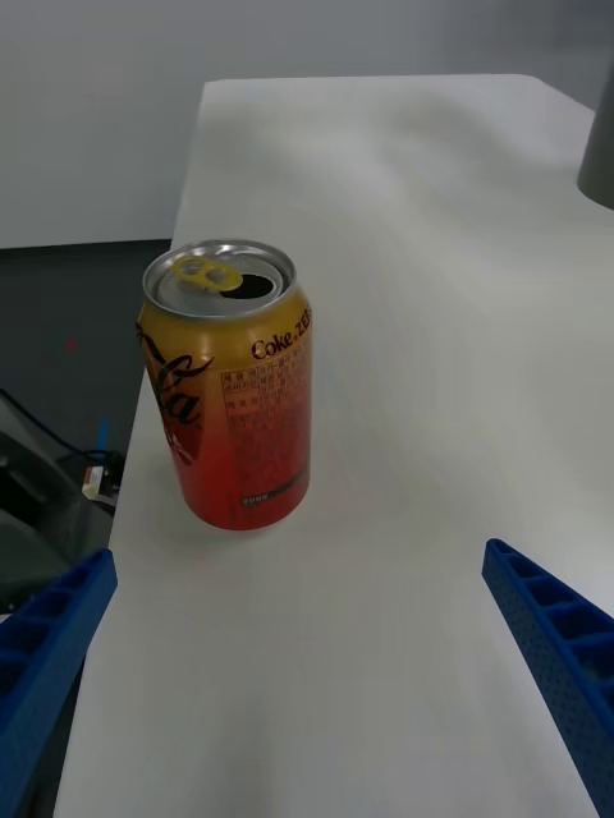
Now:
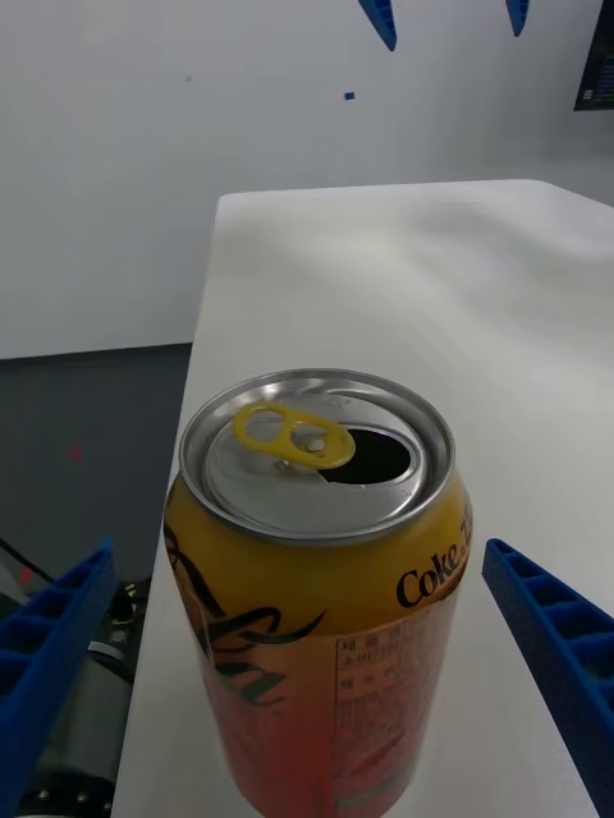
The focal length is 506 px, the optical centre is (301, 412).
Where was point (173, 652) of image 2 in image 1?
[152, 442]
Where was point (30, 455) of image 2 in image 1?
[29, 345]
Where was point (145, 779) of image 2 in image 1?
[133, 504]
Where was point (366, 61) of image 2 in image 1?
out of view
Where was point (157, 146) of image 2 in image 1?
[144, 15]
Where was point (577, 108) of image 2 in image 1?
out of view
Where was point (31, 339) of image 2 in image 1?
[22, 229]
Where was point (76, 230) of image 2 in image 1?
[61, 111]
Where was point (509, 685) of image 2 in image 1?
[373, 465]
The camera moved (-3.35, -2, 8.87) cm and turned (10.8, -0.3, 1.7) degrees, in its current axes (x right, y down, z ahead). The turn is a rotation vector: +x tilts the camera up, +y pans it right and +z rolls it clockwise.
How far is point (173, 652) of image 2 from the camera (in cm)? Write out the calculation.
Same point in image 1: (152, 442)
Lens distortion: small
With the camera's turn undone = (152, 442) rotated by (-10.8, 0.3, -1.7) degrees = (153, 544)
Parallax in y = 544 − 652 = -108 px
Pixels from centre = 544 − 412 = 132 px
Depth = (focal length × move down − pixels from centre × move ahead) / parallax = (506 × (-2) − 132 × 8.87) / (-108) = (-1012 − 1170.84) / (-108) = -2182.84 / (-108) = 20.2 cm
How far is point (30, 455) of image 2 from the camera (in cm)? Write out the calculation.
Same point in image 1: (29, 345)
Lens distortion: small
With the camera's turn undone = (29, 345) rotated by (-10.8, 0.3, -1.7) degrees = (33, 449)
Parallax in y = 449 − 455 = -6 px, too small to triangulate
Depth ≈ 175.6 cm
